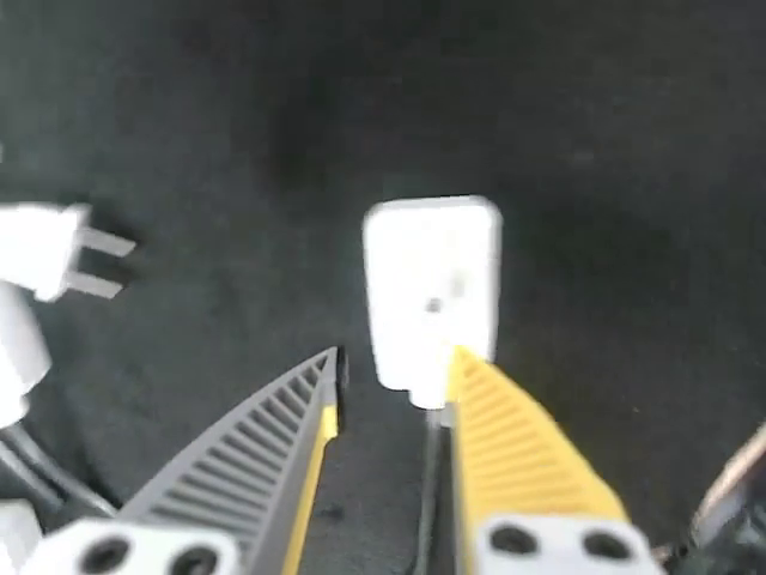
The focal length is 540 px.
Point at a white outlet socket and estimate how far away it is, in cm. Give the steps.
Location: (431, 288)
Endpoints: (368, 303), (497, 303)
Apparent span = 497 - 368 = 129 px
Actual span ≈ 3.8 cm
Distance = focal length * actual span / apparent span = 540 * 3.8 / 129 = 15.9 cm
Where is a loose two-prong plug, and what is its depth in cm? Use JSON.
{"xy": [55, 253], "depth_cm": 14.9}
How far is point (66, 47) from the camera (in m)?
0.145
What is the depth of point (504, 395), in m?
0.109
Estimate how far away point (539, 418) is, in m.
0.101
